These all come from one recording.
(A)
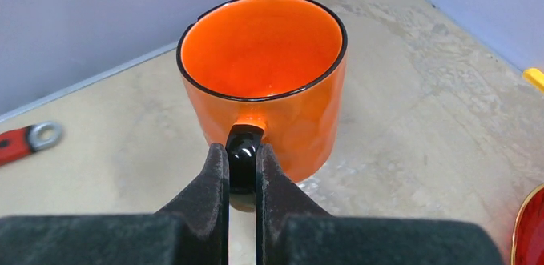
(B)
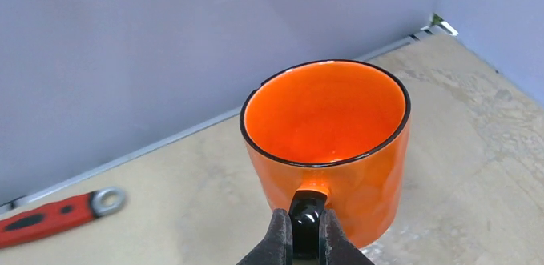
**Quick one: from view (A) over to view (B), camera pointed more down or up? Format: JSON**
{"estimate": "up"}

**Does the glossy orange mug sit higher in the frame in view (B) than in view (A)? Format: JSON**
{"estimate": "no"}

